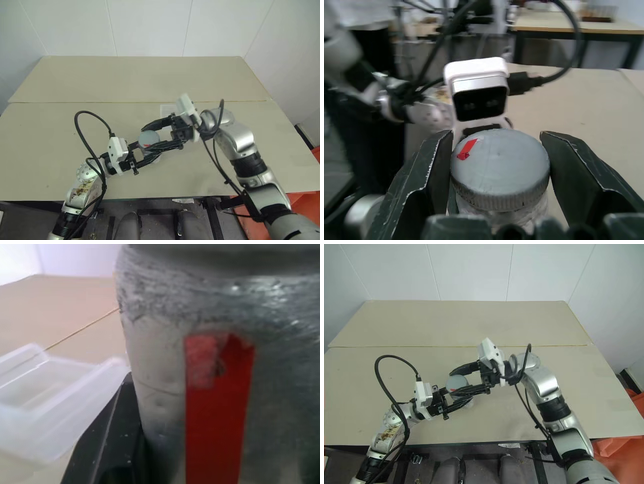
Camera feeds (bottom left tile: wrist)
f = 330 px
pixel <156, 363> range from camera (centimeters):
5.8
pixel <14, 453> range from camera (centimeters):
22.4
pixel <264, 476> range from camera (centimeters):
6.0
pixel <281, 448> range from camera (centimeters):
5.7
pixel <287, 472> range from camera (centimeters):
6.0
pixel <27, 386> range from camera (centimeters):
29.2
